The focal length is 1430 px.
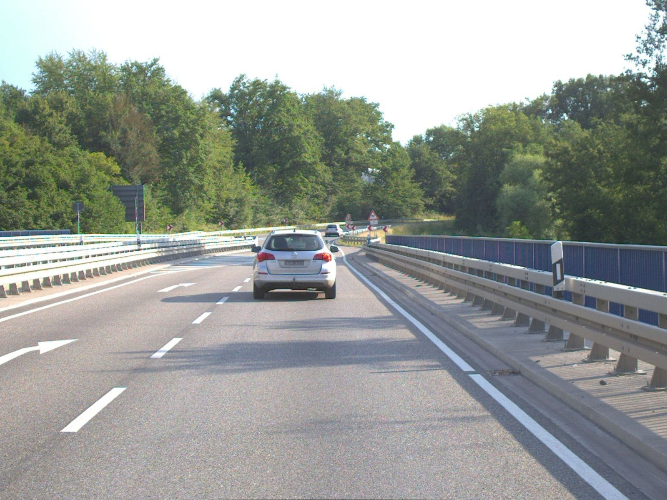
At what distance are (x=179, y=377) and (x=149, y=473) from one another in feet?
17.6

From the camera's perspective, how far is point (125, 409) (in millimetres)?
11627

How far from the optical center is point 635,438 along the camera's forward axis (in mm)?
10000

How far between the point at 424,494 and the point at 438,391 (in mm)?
4949

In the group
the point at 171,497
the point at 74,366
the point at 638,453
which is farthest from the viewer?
the point at 74,366

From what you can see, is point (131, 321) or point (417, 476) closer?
point (417, 476)

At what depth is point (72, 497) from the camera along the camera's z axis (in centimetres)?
798

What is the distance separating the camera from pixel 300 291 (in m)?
29.1

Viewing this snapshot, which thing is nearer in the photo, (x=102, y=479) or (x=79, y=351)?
(x=102, y=479)

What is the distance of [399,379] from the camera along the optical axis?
14.0 m

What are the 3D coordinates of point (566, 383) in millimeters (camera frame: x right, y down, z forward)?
(2105, 1194, 12910)

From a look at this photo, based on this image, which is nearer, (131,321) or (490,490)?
(490,490)

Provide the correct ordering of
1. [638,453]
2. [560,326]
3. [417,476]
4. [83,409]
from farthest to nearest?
1. [560,326]
2. [83,409]
3. [638,453]
4. [417,476]

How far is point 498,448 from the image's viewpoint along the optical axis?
9933 millimetres

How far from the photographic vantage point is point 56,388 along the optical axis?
12886 mm

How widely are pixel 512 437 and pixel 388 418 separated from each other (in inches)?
48.4

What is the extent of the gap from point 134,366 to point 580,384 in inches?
189

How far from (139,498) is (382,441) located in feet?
8.55

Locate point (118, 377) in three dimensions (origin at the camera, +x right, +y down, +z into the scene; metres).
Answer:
(-2.11, 1.24, 13.97)

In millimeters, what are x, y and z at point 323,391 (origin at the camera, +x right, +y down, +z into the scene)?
(-94, 1270, 12922)

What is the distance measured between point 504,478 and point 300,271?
2056 cm

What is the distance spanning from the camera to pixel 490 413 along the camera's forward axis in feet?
37.7

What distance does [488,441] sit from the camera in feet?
33.1
